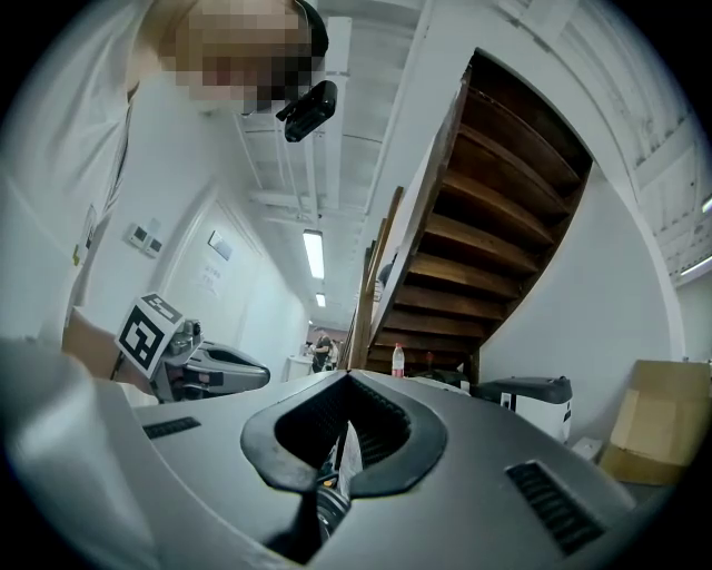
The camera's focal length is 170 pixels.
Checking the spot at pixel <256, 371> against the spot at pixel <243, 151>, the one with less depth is the spot at pixel <256, 371>.
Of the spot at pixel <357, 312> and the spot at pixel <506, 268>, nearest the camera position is the spot at pixel <506, 268>.
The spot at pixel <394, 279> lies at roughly 1.103 metres from the camera.
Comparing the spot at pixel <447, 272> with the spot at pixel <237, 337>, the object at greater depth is the spot at pixel <237, 337>.
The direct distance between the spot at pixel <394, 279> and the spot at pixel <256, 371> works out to 1.008 metres.
